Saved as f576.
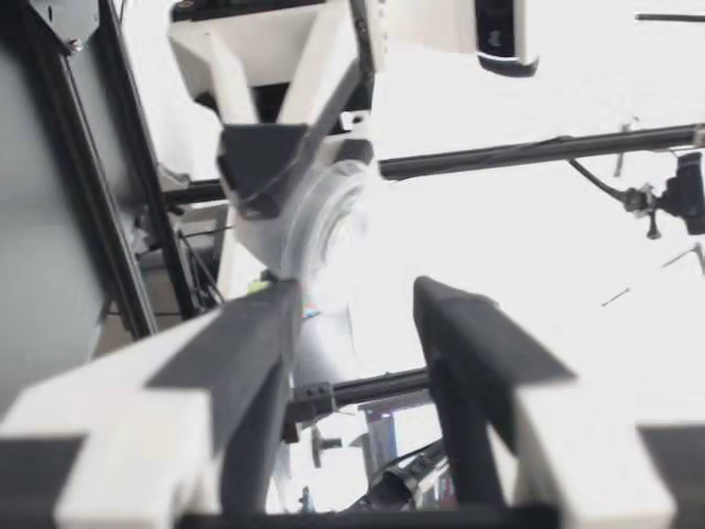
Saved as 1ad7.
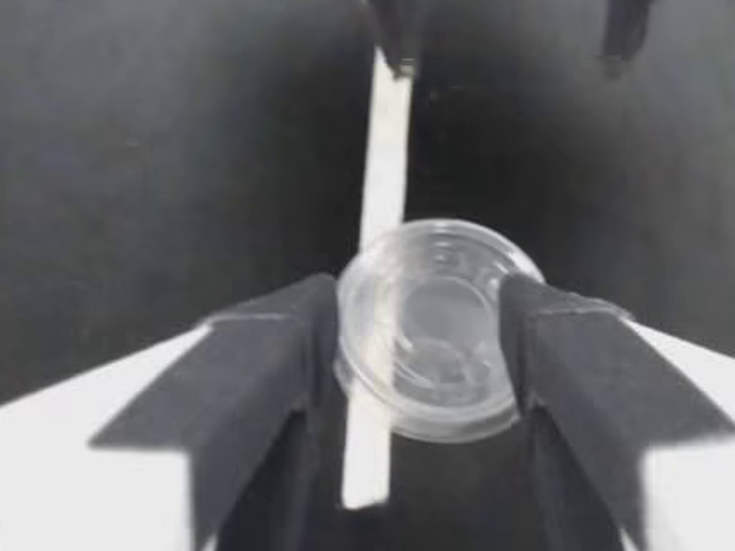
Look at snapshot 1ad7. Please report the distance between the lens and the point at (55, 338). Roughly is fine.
The camera is 24 centimeters from the point at (55, 338).
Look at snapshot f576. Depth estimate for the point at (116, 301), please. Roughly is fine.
Maybe 63 centimeters.
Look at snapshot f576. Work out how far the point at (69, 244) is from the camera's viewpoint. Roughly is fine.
Looks like 54 centimeters.
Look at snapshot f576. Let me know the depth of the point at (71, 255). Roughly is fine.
Maybe 54 centimeters.
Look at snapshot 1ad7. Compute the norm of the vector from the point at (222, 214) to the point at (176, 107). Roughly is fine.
It comes to 3 centimeters.
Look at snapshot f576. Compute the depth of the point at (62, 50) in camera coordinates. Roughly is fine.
Depth: 52 centimeters.
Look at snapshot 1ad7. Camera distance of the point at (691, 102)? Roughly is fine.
About 28 centimeters.
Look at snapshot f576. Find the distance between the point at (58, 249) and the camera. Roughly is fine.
52 centimeters, roughly.
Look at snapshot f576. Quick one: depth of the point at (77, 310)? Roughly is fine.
The point at (77, 310) sits about 54 centimeters away.
